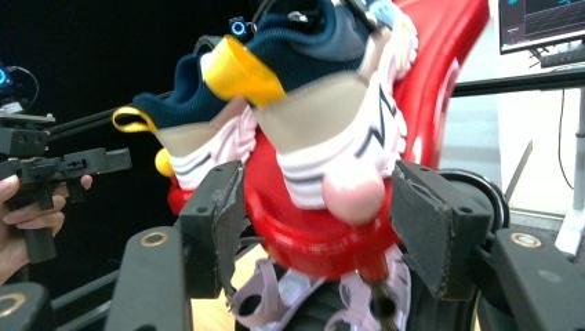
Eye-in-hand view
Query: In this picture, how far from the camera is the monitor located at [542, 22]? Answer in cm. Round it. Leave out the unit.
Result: 118
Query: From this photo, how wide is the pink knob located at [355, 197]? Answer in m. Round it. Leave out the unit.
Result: 0.03
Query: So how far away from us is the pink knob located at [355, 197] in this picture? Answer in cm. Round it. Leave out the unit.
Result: 14
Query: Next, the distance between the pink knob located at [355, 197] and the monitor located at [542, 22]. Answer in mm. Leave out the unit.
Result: 1539
